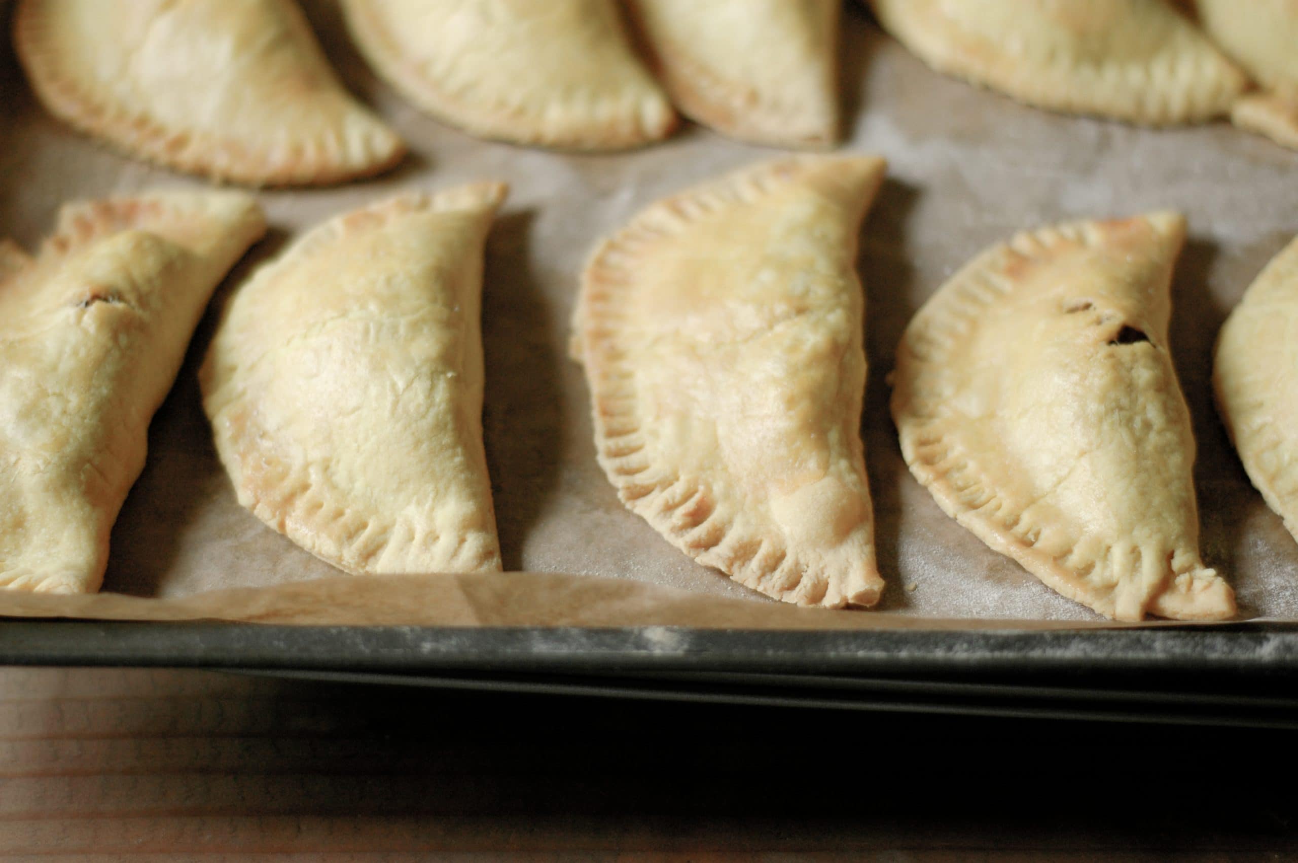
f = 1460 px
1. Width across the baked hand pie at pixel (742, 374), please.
I'd put it at 2.7 in.
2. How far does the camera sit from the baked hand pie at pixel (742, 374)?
The depth is 14.4 in.
